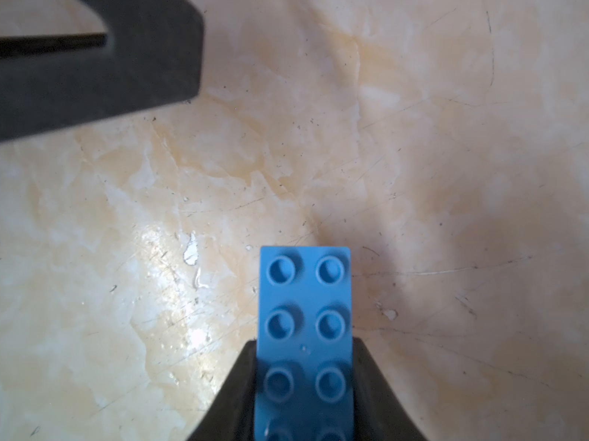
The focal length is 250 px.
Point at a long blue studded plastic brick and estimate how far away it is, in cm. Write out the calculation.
Location: (304, 343)
Edges: (257, 345), (352, 345)
Apparent span = 352 - 257 = 95 px
Real span ≈ 3.1 cm
Distance = focal length · real span / apparent span = 250 · 3.1 / 95 = 8.2 cm
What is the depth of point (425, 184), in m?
0.150
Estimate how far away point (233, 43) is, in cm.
15.6
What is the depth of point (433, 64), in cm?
15.7
